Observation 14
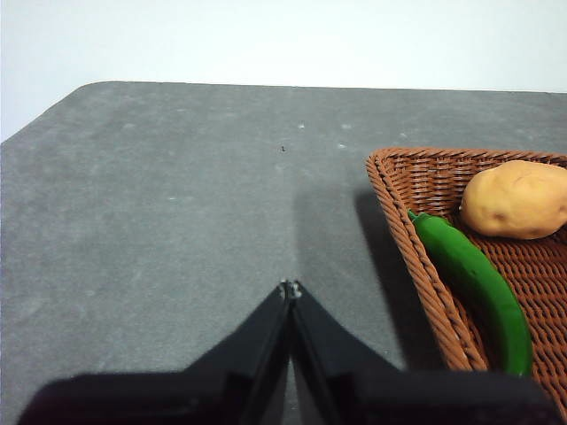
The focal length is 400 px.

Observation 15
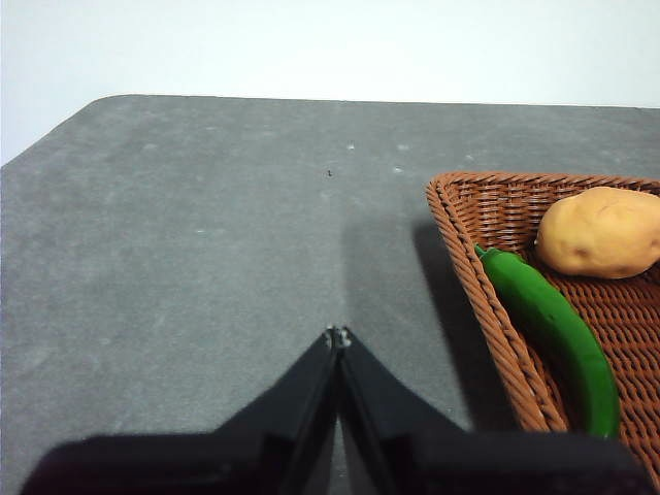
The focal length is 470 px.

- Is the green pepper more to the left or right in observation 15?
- Right.
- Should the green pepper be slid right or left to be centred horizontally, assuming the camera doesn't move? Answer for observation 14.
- Left.
